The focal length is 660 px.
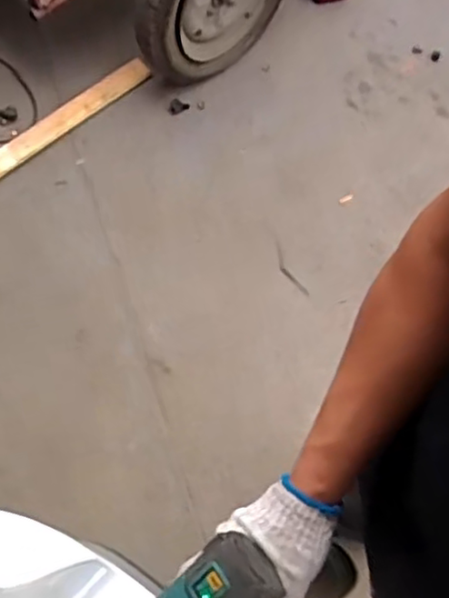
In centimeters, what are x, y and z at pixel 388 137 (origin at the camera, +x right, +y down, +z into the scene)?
(40.5, -40.2, 170.8)

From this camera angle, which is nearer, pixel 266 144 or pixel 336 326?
pixel 336 326

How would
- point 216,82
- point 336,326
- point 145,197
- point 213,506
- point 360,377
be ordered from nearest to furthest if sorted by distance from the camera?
point 360,377 < point 213,506 < point 336,326 < point 145,197 < point 216,82

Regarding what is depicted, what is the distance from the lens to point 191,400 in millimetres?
1380

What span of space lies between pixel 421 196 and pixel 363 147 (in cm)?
19.5

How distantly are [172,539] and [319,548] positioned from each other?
78.3cm

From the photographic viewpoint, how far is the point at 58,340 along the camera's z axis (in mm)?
1442

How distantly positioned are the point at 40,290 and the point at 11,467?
1.385ft

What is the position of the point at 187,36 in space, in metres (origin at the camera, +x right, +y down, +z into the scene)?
(-0.092, -0.643, 1.630)

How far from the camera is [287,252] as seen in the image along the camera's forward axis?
5.083 ft

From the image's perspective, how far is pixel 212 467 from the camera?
130.3 cm

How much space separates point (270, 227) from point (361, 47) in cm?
62.2

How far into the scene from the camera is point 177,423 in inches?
53.26

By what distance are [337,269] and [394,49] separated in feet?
2.400

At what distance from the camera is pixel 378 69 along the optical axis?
1.820 meters

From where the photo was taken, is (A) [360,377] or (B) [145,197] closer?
(A) [360,377]

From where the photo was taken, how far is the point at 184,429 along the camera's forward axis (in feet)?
4.411

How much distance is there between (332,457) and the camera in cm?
50.5

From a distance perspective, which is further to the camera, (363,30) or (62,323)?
(363,30)

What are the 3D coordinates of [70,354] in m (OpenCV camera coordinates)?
(-0.339, 0.124, 1.431)

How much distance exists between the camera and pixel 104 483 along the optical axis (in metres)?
1.264

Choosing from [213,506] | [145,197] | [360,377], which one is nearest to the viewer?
[360,377]

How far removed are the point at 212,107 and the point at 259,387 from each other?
76.2 cm
